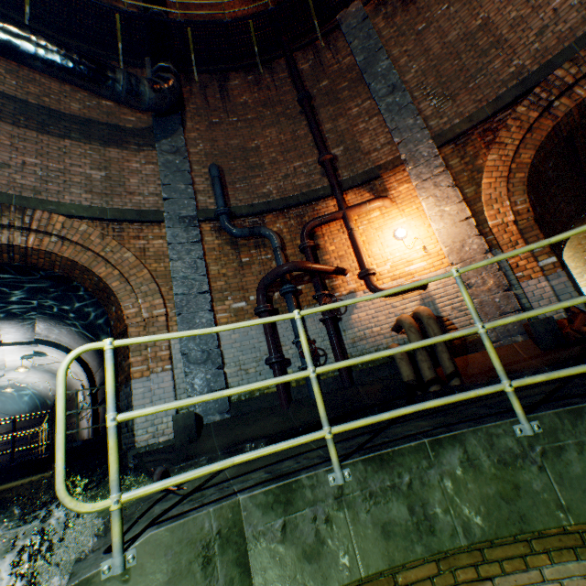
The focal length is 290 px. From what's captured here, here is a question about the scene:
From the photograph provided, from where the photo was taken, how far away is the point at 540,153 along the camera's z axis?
5.53 metres

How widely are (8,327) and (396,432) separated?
37.7ft

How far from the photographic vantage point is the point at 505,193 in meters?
5.43

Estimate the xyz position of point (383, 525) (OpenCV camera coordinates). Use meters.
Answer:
(0.64, 1.65, 2.09)

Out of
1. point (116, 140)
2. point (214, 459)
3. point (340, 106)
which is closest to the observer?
point (214, 459)

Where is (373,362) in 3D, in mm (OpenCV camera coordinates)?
(1578, 1361, 5770)

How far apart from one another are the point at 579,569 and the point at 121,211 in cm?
776

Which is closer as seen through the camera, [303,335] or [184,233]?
[303,335]

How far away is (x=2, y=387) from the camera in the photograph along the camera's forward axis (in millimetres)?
15359

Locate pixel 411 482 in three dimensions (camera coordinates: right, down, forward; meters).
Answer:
(0.88, 1.41, 2.17)

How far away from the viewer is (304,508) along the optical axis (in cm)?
208

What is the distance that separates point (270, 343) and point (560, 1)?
26.4 ft

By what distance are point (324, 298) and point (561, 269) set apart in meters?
4.06

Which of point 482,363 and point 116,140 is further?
point 116,140

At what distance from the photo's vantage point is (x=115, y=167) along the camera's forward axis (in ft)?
21.3

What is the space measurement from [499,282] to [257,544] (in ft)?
17.8

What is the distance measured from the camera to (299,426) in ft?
13.9

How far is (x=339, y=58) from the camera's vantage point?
797 cm

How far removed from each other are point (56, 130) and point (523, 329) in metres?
9.77

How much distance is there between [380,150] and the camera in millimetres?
6922

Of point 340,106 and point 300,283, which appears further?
point 340,106

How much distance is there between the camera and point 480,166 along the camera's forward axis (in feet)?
19.2

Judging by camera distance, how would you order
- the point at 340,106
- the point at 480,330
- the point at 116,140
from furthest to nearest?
1. the point at 340,106
2. the point at 116,140
3. the point at 480,330
